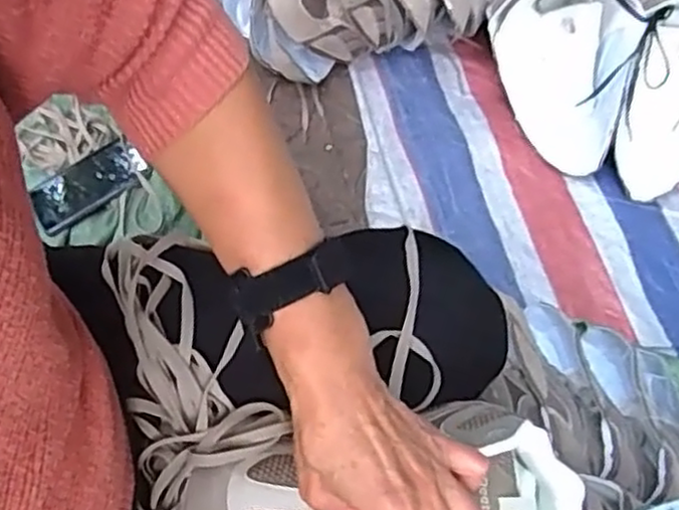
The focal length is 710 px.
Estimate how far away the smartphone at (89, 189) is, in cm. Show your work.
Opposite edges: (37, 220), (140, 155)
Real span across the view ≈ 16.3 cm
Span in the image = √((140 - 37)² + (220 - 155)²) = 122 px
Depth = focal length · real span / span in the image = 710 · 16.3 / 122 = 94.9 cm
